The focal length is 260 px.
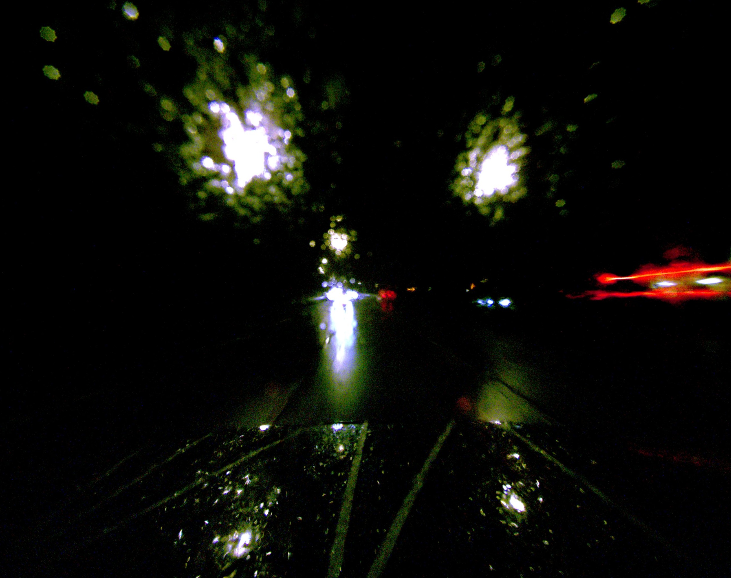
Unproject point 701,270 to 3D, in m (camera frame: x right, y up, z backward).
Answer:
(20.91, 1.33, -16.04)

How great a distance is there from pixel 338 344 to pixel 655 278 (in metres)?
24.7

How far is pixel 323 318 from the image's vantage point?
16.1m

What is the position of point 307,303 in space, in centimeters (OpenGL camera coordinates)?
(-728, -140, -3154)

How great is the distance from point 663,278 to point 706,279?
8.24ft

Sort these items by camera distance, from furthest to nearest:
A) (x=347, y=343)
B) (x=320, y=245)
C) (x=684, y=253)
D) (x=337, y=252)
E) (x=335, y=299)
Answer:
(x=335, y=299), (x=320, y=245), (x=337, y=252), (x=684, y=253), (x=347, y=343)

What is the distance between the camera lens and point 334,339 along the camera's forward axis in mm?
9050

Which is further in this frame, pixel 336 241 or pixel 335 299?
pixel 335 299

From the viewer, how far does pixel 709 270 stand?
51.4 ft

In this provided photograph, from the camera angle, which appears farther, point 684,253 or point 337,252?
point 337,252

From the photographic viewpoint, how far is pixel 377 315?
17.3 metres

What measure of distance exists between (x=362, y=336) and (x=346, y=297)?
29912 millimetres

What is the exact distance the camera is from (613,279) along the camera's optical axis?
22.4 metres

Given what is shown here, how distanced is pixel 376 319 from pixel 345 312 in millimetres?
5568

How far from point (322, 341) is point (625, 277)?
85.8ft

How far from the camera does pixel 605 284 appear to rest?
918 inches

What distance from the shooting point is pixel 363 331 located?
34.5 ft

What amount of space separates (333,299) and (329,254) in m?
13.4

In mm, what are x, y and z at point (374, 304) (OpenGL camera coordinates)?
(896, -1508, -30732)

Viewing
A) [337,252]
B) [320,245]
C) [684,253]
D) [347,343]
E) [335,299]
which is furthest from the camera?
[335,299]

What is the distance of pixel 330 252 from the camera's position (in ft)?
99.6

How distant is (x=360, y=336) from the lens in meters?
9.56
